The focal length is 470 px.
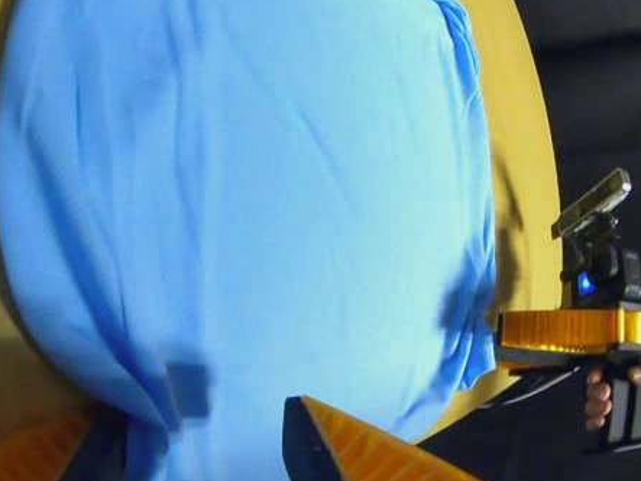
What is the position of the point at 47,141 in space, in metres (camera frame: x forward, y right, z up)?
(0.112, -0.077, 0.032)

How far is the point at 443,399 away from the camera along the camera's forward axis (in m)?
0.296

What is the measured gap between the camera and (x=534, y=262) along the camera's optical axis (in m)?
0.536

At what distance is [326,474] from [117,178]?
4.45 inches

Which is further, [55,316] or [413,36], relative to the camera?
[413,36]

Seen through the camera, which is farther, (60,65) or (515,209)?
(515,209)

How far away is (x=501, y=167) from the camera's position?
1.453ft

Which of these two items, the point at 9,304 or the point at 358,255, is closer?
the point at 9,304

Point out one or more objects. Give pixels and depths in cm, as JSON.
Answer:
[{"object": "light blue shirt", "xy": [233, 118], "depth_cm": 17.1}]

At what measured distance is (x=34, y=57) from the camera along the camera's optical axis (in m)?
0.107

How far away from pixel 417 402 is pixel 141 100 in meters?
0.248

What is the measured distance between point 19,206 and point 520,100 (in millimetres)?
614

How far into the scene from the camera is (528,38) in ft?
2.700

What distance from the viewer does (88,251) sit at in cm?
11.8

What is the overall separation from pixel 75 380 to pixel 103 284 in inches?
1.37

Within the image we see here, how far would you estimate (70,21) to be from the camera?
117mm

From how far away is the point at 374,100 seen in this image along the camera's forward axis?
0.251m

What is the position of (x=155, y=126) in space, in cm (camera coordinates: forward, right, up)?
(14.3, -5.4, 4.3)
